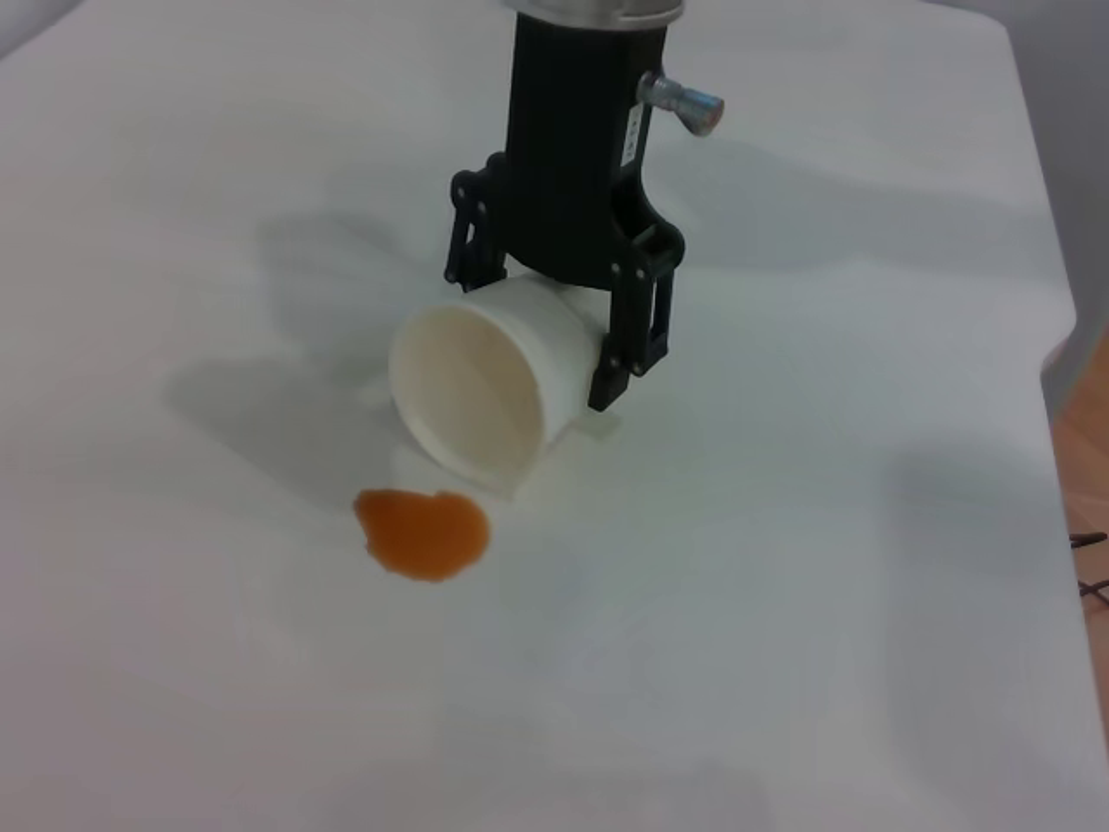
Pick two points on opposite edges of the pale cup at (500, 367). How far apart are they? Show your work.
Actual size ≈ 8.1 cm
Edge pixels: (421, 447), (568, 300)
Size in pixels = √((568 - 421)² + (447 - 300)²) = 208 px
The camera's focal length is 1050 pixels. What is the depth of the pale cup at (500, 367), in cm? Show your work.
Depth = focal length · actual size / size in pixels = 1050 · 8.1 / 208 = 40.9 cm
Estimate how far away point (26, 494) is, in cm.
37.5
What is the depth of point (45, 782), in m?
0.30
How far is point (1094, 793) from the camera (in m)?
0.34
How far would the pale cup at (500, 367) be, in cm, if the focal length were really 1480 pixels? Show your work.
Depth = focal length · actual size / size in pixels = 1480 · 8.1 / 208 = 57.6 cm
